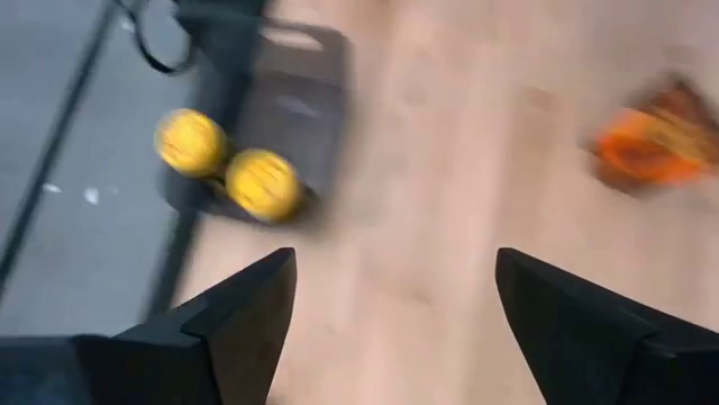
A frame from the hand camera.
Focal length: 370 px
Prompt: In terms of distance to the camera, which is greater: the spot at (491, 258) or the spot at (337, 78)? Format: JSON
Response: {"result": "spot at (337, 78)"}

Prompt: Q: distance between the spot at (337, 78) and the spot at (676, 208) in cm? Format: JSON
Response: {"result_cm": 37.6}

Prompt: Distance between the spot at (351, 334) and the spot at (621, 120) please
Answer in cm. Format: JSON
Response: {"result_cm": 31.8}

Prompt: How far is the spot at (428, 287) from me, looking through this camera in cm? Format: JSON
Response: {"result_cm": 35.9}

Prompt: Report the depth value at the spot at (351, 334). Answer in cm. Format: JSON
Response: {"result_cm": 35.6}

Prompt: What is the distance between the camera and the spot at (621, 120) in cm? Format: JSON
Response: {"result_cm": 32.3}

